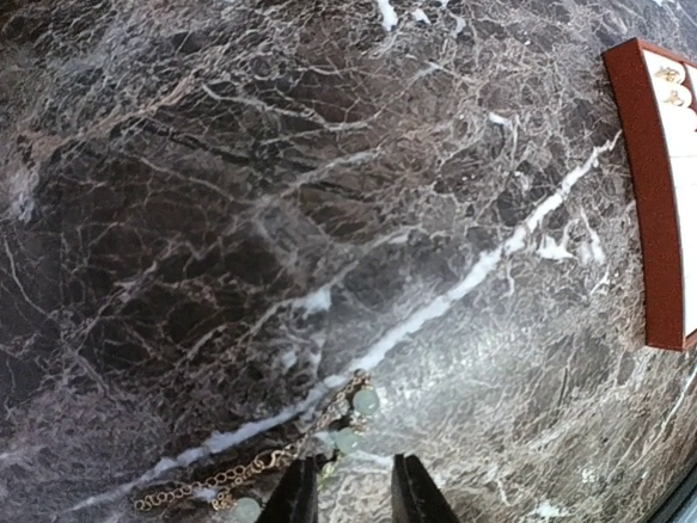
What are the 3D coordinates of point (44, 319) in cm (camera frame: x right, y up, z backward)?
(-8.8, -1.7, -9.5)

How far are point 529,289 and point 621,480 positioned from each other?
143mm

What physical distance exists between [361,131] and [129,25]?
0.083m

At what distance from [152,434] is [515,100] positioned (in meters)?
0.174

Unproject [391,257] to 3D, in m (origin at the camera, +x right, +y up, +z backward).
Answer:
(0.013, 0.001, -0.128)

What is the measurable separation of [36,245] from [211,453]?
8.1cm

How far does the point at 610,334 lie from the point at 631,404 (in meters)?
0.049

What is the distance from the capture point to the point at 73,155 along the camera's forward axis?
3.86 inches

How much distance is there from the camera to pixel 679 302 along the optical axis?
15.2cm

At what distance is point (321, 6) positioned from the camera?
12.1cm

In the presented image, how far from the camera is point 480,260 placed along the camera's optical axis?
0.454ft

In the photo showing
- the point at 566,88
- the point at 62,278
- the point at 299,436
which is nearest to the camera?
the point at 62,278

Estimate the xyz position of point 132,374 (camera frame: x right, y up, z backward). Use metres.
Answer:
(-0.062, -0.033, -0.104)

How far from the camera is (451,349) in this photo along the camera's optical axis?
0.135 meters

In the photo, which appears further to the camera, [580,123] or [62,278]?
[580,123]

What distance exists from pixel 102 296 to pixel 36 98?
2.58 inches

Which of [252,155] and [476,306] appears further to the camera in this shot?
[476,306]

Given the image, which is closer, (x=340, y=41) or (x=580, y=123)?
(x=340, y=41)

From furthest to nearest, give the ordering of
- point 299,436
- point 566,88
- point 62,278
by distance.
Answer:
1. point 566,88
2. point 299,436
3. point 62,278

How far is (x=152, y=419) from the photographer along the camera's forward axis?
10.5 cm

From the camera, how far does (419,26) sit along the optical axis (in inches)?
5.19

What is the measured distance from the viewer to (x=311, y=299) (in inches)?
4.73

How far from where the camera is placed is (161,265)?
4.21 inches
